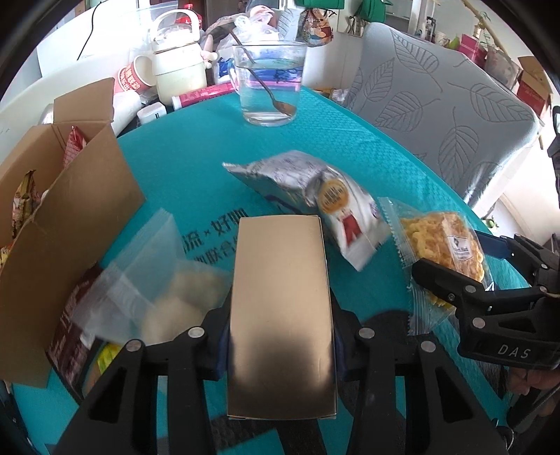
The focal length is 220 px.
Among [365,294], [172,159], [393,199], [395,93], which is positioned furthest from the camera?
[395,93]

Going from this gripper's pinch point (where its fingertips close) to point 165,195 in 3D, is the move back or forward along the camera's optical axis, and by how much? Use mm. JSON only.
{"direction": "forward", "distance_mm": 48}

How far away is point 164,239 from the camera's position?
0.380ft

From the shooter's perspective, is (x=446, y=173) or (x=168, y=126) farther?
(x=446, y=173)

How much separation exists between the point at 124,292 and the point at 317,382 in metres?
0.10

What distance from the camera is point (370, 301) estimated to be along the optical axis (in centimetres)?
13.2

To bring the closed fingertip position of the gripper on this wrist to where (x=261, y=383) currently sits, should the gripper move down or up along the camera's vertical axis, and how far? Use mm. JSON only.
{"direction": "down", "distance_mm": 25}

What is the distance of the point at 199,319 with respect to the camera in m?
0.12

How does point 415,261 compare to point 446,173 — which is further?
point 446,173

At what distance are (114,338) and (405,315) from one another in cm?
18.4

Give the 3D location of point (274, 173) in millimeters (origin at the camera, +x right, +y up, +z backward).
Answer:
(-3, 41, -138)

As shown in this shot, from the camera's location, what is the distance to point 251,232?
0.358 feet

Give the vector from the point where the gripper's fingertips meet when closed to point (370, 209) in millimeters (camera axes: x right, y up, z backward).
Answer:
(61, 53, -3)

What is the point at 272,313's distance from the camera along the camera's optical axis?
88mm

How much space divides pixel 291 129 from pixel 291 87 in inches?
2.15

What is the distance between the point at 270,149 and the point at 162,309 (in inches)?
7.30

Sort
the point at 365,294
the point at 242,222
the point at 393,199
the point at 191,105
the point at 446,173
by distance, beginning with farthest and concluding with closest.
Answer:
the point at 446,173
the point at 191,105
the point at 393,199
the point at 365,294
the point at 242,222

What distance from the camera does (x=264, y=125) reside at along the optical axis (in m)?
0.24

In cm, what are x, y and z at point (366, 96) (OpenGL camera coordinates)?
(20.8, 33.2, -39.8)

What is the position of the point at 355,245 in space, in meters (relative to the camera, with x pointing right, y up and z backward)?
(0.044, -0.005, -0.118)

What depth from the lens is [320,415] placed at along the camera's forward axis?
6.4 centimetres

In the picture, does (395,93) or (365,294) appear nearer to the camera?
(365,294)

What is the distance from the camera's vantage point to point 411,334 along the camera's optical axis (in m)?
0.12

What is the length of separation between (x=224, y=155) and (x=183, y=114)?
146 millimetres

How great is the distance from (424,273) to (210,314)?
127 mm

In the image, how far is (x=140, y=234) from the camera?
111mm

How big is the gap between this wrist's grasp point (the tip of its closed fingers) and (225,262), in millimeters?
43
